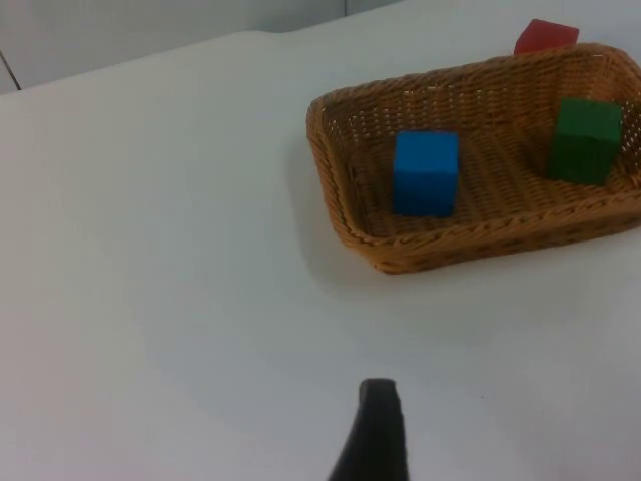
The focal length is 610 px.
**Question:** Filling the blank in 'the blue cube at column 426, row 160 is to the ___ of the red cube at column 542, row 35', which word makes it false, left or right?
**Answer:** right

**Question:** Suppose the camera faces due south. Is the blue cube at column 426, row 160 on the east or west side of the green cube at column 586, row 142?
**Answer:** east

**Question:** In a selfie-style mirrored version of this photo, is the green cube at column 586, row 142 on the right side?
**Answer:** no

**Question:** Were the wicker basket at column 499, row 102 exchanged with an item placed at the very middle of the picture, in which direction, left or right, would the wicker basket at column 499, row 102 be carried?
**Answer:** left

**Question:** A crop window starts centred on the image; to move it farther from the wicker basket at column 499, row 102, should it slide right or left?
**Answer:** left

